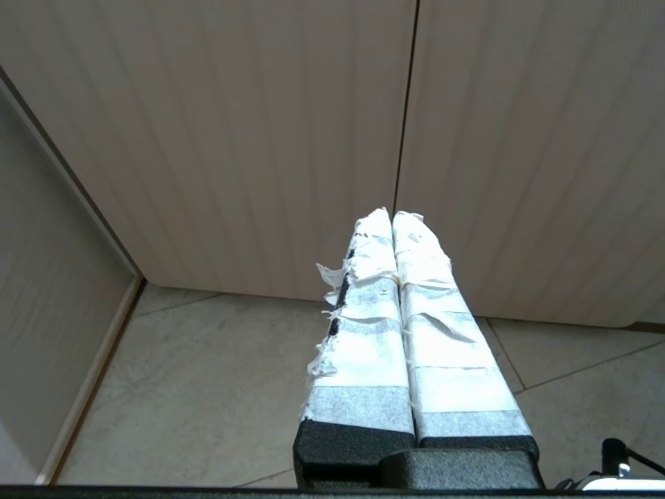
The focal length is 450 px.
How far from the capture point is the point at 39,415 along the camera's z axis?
675mm

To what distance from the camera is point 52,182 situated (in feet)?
2.140

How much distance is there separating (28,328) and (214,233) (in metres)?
0.278

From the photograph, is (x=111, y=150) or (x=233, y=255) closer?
(x=111, y=150)

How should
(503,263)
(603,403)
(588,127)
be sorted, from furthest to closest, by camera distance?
(603,403) → (503,263) → (588,127)

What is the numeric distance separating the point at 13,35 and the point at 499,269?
0.647m

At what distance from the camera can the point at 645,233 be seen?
1.820 feet

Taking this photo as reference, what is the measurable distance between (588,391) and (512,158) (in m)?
0.491

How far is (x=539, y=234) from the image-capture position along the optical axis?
0.589m

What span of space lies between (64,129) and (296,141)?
0.927ft

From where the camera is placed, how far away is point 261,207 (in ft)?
2.063

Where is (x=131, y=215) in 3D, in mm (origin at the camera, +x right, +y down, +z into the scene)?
(-298, -50, 690)

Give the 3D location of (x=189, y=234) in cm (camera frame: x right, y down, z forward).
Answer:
(-21.8, -2.2, 71.0)

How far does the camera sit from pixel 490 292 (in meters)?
0.719

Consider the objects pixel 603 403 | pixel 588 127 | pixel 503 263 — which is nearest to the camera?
pixel 588 127

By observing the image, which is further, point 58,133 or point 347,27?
point 58,133

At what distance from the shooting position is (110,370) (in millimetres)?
817

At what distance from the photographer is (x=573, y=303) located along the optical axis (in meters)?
0.714

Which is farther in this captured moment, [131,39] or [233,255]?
[233,255]

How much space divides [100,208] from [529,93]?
59.5 cm

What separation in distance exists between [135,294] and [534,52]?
2.592ft

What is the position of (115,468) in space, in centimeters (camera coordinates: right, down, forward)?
(-33.9, 34.3, 71.8)

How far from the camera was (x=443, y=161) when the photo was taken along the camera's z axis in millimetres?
511
